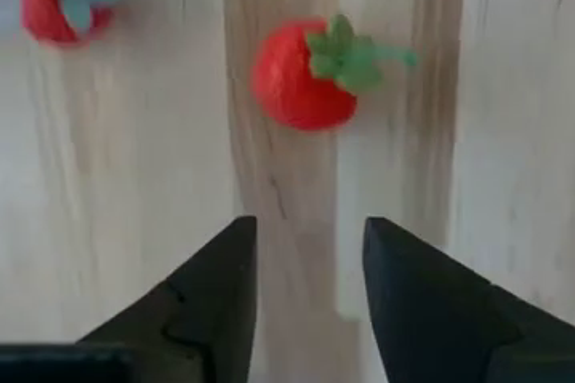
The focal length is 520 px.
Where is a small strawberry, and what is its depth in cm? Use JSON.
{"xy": [317, 68], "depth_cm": 16.0}
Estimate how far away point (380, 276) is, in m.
0.092
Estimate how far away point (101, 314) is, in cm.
24.4
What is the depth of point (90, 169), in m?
0.226
